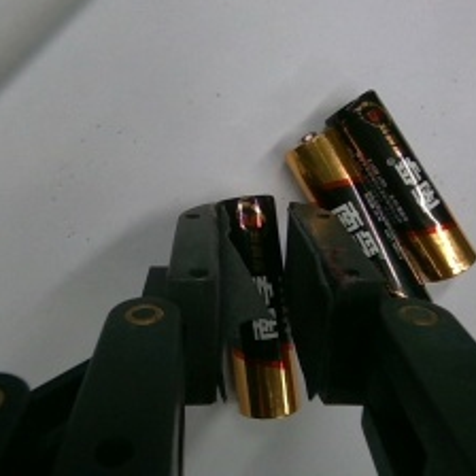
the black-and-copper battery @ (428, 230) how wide 0.5in.
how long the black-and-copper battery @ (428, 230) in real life 1.9in.
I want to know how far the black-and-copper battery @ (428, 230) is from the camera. 4.3in.
